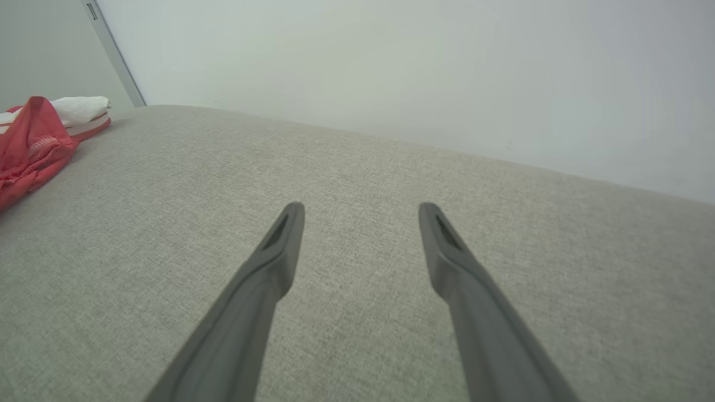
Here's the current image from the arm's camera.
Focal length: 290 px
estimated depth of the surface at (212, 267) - 0.18 m
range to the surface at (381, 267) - 0.17 m
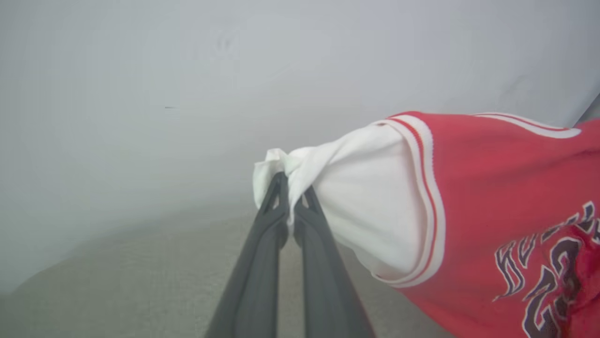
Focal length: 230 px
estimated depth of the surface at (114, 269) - 0.31 m
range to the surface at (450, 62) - 0.45 m
